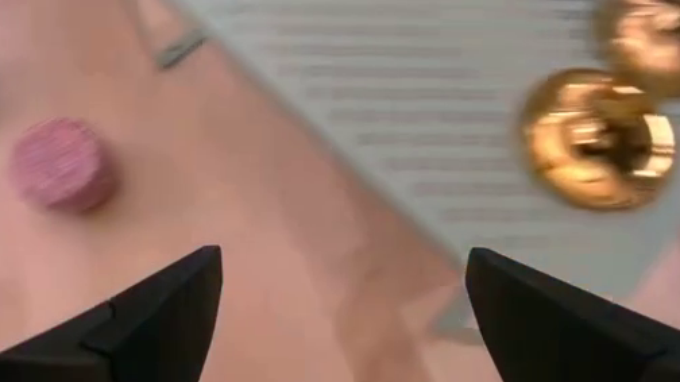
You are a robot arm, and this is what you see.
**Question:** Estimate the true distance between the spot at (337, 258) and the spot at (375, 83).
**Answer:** Looks like 148 millimeters.

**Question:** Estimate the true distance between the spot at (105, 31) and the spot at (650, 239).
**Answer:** Looks like 394 millimeters.

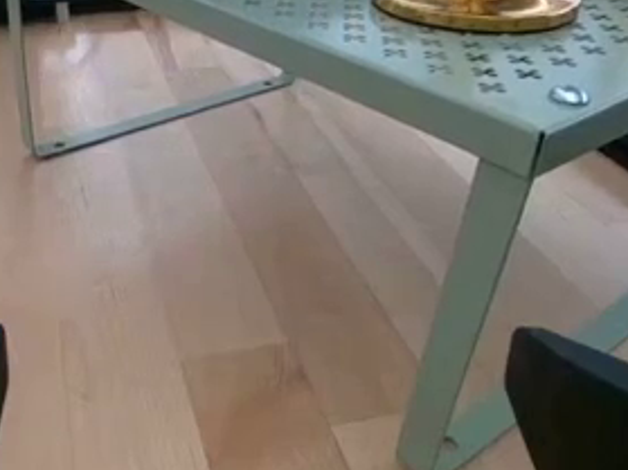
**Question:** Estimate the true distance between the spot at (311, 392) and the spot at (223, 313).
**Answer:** Looks like 58 millimeters.

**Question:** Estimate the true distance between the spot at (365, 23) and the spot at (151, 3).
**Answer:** Looks like 91 millimeters.

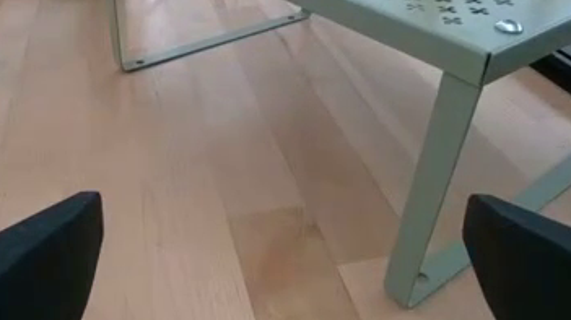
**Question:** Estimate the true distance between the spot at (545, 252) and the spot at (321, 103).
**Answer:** Looks like 325 millimeters.

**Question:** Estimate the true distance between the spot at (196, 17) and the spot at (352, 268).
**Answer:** Looks like 357 millimeters.

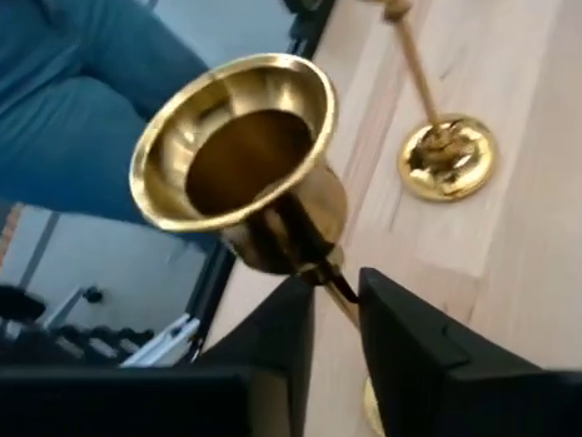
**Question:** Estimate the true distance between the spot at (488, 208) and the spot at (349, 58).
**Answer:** Looks like 178 millimeters.

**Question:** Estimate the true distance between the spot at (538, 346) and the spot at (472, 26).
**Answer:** Looks like 234 millimeters.

